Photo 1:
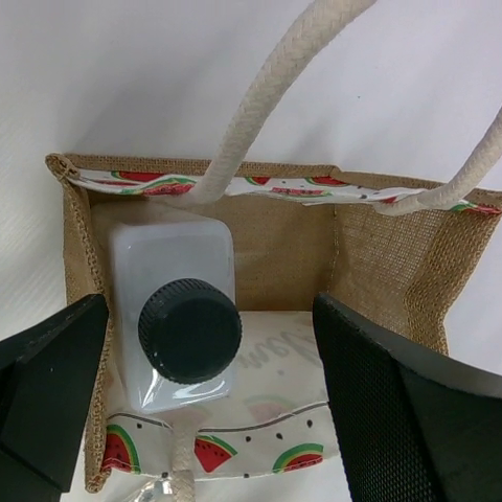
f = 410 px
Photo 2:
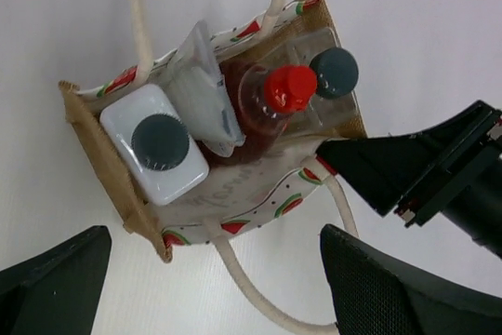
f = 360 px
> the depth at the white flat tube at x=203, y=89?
Seen from the camera, the white flat tube at x=203, y=89 lies at a depth of 0.235 m.
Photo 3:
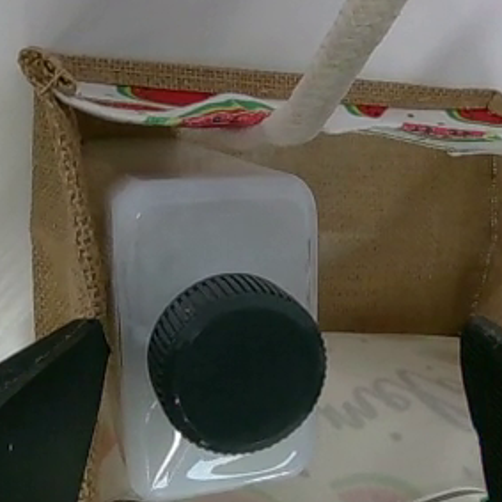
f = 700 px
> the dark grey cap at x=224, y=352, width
Edge to edge, the dark grey cap at x=224, y=352 spans 0.037 m.
